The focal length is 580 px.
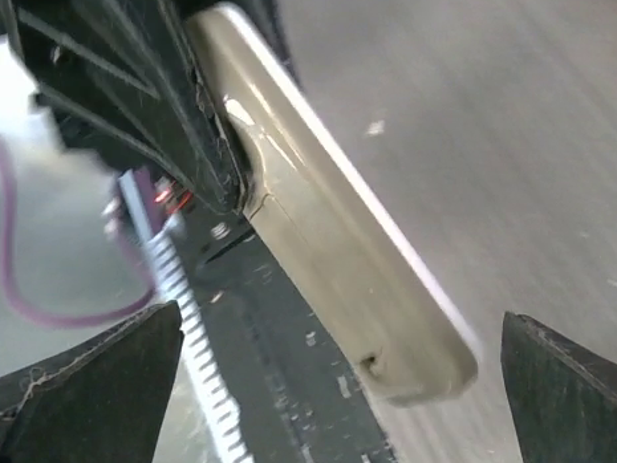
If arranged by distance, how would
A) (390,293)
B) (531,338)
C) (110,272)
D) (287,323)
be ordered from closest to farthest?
1. (531,338)
2. (390,293)
3. (287,323)
4. (110,272)

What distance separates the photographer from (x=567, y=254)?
13.41 inches

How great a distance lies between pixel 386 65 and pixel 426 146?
76 mm

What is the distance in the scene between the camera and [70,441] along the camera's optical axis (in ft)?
0.31

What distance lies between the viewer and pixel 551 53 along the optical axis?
373mm

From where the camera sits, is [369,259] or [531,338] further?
[369,259]

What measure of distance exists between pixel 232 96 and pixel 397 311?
74 millimetres

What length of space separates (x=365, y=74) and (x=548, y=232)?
18.7 cm

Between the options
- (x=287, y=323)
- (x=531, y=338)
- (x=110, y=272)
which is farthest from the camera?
(x=110, y=272)

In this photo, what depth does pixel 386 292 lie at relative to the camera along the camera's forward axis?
0.487 ft

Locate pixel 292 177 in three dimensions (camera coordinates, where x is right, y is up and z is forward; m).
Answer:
(-0.004, 0.015, 0.157)

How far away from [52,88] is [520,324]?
15.5cm

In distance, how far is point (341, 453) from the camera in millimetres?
385

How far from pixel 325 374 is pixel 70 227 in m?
0.32

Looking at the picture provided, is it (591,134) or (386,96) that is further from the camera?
(386,96)

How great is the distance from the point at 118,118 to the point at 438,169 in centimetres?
26.0

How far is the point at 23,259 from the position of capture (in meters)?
0.61

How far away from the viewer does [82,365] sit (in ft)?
0.34

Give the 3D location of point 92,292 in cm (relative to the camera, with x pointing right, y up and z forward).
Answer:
(-19.8, -5.7, 54.1)

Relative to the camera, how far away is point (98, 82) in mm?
187

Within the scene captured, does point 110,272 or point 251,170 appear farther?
point 110,272

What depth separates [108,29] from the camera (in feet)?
0.56

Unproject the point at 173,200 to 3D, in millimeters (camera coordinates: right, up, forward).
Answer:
(-117, 26, 512)
